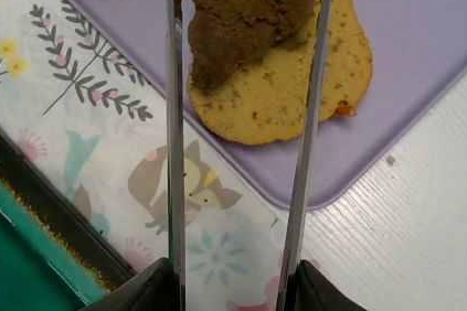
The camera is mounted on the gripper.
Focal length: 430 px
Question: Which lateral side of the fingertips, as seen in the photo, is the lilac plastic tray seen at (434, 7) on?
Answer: Right.

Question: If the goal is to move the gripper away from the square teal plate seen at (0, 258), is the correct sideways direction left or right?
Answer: Right.

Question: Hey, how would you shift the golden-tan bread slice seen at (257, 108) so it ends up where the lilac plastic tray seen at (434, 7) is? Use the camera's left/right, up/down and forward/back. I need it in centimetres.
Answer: 11.3 centimetres to the right, 6.9 centimetres up, 1.3 centimetres forward.

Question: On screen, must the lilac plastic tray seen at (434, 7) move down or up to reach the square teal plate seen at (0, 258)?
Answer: Down.

